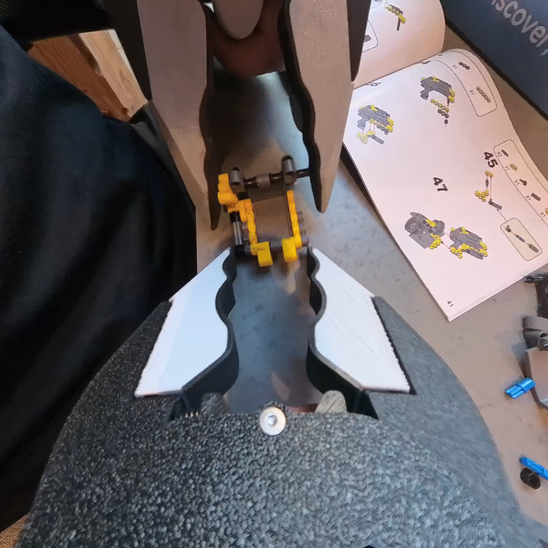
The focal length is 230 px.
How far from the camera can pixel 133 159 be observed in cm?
16.1

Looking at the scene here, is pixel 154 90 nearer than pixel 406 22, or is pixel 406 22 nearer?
pixel 154 90

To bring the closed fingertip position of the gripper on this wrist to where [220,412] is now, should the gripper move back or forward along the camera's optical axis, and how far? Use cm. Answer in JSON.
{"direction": "back", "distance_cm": 9.6}

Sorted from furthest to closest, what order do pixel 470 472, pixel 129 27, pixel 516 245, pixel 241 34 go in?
pixel 516 245 > pixel 241 34 > pixel 129 27 > pixel 470 472

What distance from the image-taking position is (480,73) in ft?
0.557

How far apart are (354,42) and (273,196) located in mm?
85

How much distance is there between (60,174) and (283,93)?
6.37 inches

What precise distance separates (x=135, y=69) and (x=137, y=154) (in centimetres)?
8.7

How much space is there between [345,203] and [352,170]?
28 mm

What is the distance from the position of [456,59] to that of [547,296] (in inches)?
7.16

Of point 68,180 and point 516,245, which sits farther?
point 516,245

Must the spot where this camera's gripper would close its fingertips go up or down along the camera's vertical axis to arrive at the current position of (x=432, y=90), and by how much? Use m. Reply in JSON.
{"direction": "up", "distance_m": 0.120}

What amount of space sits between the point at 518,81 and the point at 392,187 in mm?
147

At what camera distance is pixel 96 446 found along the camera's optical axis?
51mm

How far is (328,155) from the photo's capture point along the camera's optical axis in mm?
122

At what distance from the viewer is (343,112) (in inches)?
4.48

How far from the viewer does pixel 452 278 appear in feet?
0.500

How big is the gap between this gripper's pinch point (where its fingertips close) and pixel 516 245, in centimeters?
16.8

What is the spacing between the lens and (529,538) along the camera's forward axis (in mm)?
40

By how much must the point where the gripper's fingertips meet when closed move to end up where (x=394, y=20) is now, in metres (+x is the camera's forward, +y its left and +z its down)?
(0.023, -0.092, -0.179)

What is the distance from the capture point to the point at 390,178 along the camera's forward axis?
0.161m

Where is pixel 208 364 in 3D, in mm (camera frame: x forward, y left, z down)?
(68, 19, 27)

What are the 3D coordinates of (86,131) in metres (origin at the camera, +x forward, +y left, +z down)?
(0.142, 0.115, -0.088)

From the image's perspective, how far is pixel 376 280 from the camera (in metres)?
0.153

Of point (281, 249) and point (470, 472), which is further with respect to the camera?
point (281, 249)

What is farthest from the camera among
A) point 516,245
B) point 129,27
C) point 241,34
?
point 516,245

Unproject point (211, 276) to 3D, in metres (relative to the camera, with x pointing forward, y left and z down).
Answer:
(0.107, 0.029, 0.001)
